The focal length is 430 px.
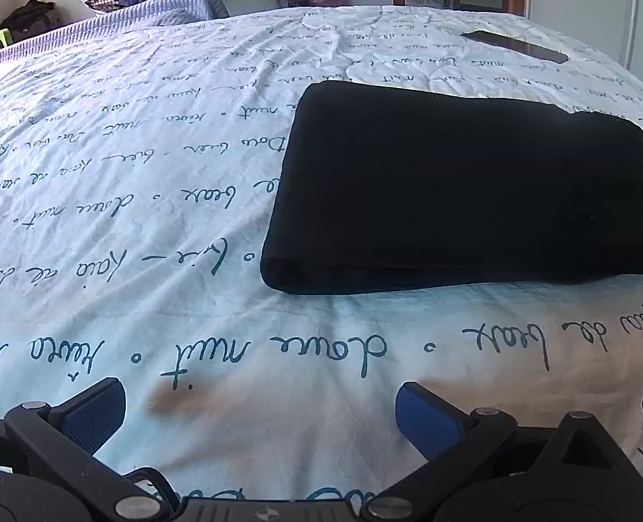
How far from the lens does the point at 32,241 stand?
24.0 cm

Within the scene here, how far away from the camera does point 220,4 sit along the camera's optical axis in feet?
3.695

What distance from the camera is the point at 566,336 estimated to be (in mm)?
165

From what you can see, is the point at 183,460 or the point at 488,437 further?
the point at 183,460

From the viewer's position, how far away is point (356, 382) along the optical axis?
159 millimetres

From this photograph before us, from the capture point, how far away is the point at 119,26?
3.601 feet

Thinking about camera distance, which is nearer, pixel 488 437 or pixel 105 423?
pixel 488 437

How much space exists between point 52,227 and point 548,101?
1.483 feet

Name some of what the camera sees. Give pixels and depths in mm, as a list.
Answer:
- black pants [473,190]: 222 mm

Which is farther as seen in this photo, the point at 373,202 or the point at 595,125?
the point at 595,125

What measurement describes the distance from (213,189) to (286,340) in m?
0.137

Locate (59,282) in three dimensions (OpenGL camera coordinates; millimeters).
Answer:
(-145, -11, -207)

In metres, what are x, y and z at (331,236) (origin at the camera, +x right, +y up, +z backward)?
(0.005, 0.011, -0.197)

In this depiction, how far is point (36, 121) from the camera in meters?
0.412

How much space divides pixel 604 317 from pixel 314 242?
0.473ft

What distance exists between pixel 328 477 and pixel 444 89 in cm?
37.0

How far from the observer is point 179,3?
1.079 m

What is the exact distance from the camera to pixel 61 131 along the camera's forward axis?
37.5 centimetres
